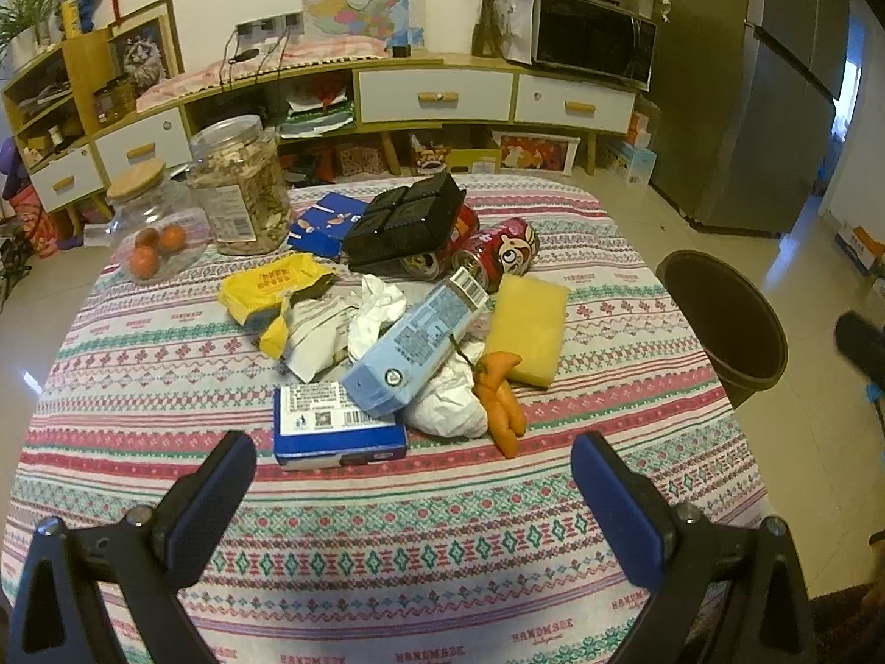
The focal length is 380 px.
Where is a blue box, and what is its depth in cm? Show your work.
Position in the image: (321, 429)
Opposite edges: (273, 429), (401, 418)
Apparent size = √((401 − 273)² + (429 − 418)²) = 128 px
True size ≈ 8.8 cm
Distance = focal length × true size ÷ apparent size = 380 × 8.8 ÷ 128 = 26.1 cm
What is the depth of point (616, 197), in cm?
112.4
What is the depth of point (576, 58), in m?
0.820
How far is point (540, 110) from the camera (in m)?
1.001
